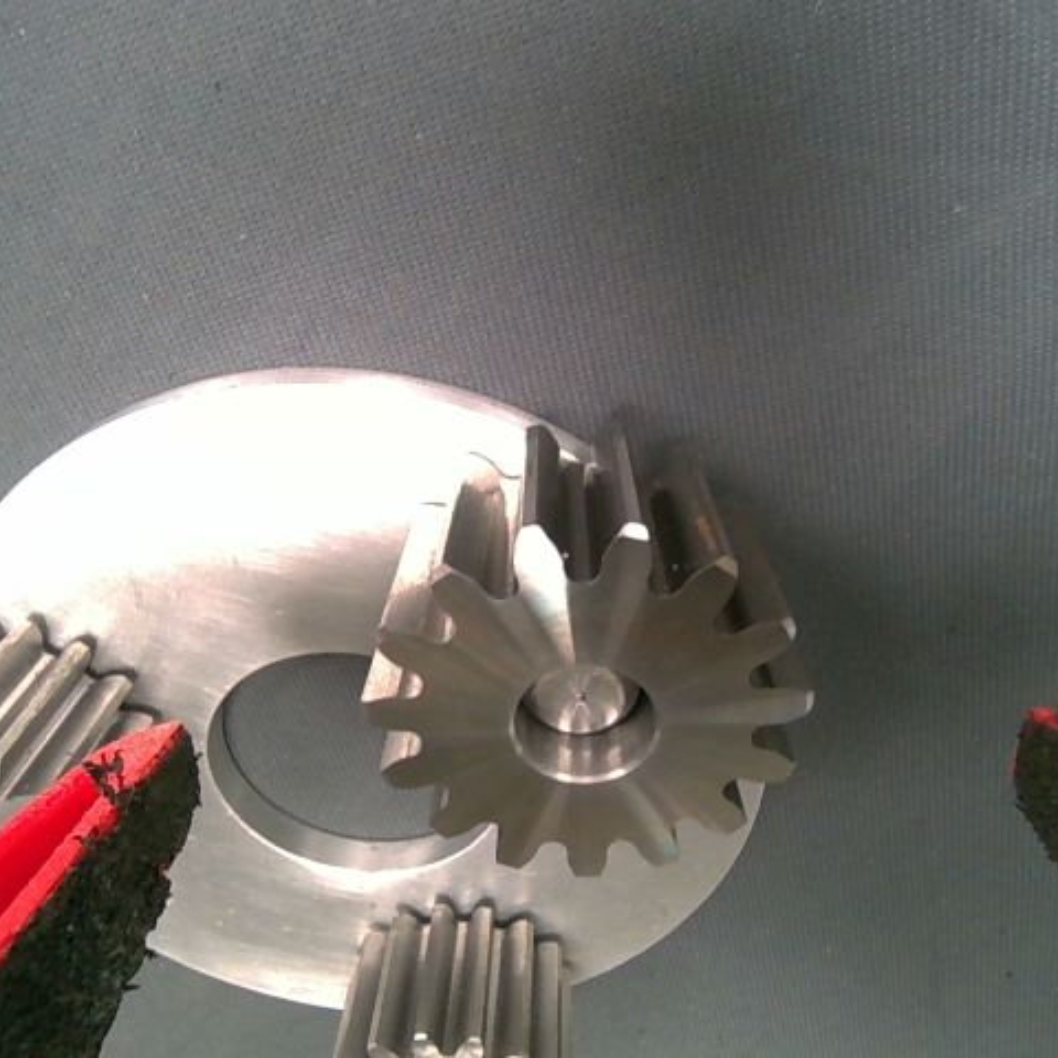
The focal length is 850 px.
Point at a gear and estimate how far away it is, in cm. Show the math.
Position in the image: (622, 706)
Edge pixels: (392, 598), (795, 718)
Size in pixels = √((795 − 392)² + (718 − 598)²) = 420 px
Actual size ≈ 4.7 cm
Depth = focal length × actual size / size in pixels = 850 × 4.7 / 420 = 9.5 cm
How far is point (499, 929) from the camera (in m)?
0.161
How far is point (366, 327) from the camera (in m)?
0.114
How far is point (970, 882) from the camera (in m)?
0.164
